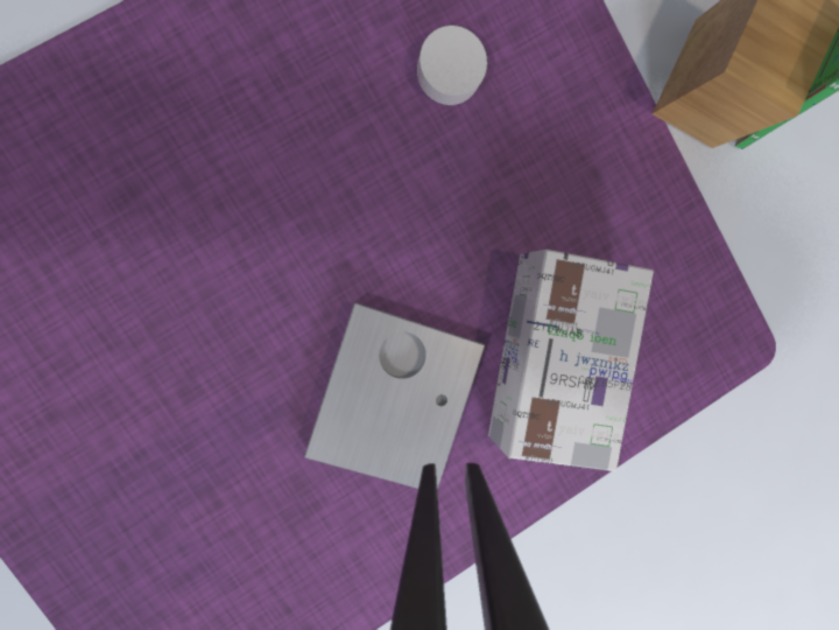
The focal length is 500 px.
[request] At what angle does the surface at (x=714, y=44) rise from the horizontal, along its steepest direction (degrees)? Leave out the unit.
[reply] 90
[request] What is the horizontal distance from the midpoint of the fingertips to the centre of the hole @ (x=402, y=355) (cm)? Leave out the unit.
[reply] 2
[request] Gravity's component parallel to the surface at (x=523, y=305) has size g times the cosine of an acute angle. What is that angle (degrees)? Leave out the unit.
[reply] 0
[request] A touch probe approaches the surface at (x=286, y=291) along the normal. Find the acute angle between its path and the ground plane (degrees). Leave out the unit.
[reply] 90
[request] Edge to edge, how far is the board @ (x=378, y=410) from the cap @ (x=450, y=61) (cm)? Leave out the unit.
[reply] 11
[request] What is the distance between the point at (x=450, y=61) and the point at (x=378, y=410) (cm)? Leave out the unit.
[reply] 17
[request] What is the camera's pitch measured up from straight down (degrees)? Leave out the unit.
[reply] 8
